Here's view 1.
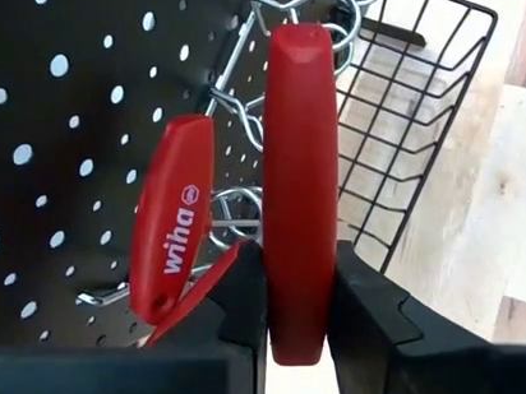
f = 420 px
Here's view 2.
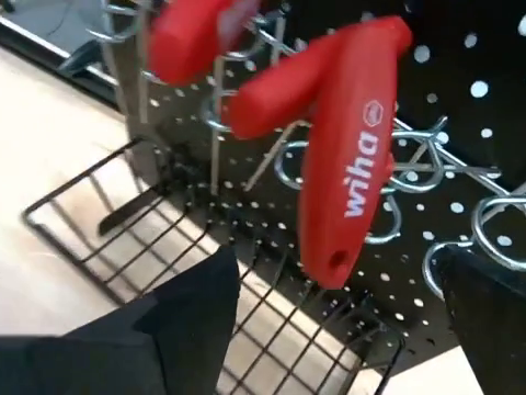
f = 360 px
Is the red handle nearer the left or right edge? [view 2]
Right.

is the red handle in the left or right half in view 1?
Left.

